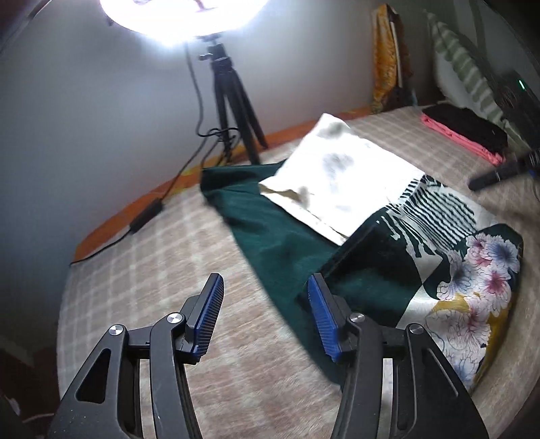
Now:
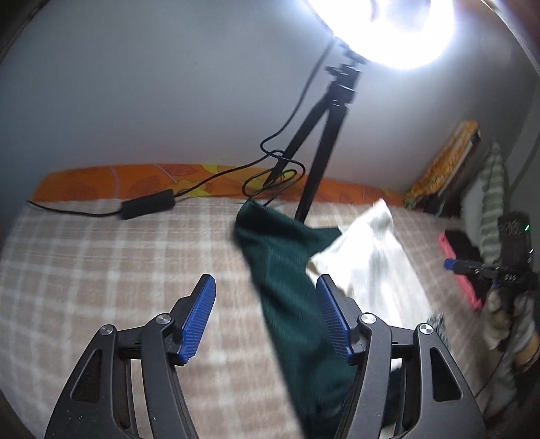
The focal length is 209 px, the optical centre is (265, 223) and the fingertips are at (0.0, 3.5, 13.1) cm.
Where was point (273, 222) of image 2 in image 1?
[224, 175]
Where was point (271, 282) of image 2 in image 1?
[235, 213]
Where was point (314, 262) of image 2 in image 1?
[264, 184]
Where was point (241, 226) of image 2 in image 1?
[204, 190]
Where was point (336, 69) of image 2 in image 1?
[205, 54]
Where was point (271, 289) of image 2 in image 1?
[236, 217]
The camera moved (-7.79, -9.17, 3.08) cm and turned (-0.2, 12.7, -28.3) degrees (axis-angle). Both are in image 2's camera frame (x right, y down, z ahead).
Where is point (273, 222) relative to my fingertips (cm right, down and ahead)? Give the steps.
Match in image 1: (224, 175)
Lens distortion: small
Without the rotation = (224, 175) rotated by (0.2, -12.7, 28.3) degrees = (205, 145)
Parallax in y = 145 − 222 = -77 px
Pixels from centre = 145 − 223 = -78 px
Depth = (focal length × move down − pixels from centre × move ahead) / parallax = (209 × (-9.17) − (-78) × 3.08) / (-77) = (-1916.53 − (-240.24)) / (-77) = -1676.29 / (-77) = 21.8 cm
Right of the camera = (x − centre x) × depth / focal length = (273 − 265) × 21.8 / 209 = 0.8 cm
Down from the camera = (y − centre y) × depth / focal length = (222 − 223) × 21.8 / 209 = -0.1 cm
Offset = (right, down, depth) − fingertips = (0.8, -0.1, 21.8) − (0.0, 3.5, 13.1) = (0.8, -3.6, 8.7) cm
Between the fingers? no
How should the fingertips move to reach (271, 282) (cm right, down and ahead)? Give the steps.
Match in image 1: (235, 213)
Lens distortion: small
Without the rotation = (235, 213) rotated by (0.2, -12.7, 28.3) degrees = (197, 186)
Parallax in y = 186 − 282 = -96 px
Pixels from centre = 186 − 223 = -37 px
Depth = (focal length × move down − pixels from centre × move ahead) / parallax = (209 × (-9.17) − (-37) × 3.08) / (-96) = (-1916.53 − (-113.96)) / (-96) = -1802.57 / (-96) = 18.8 cm
Right of the camera ≈ 0.5 cm
Down from the camera ≈ 5.6 cm
Offset = (right, down, depth) − fingertips = (0.5, 5.6, 18.8) − (0.0, 3.5, 13.1) = (0.5, 2.1, 5.7) cm
Between the fingers? no
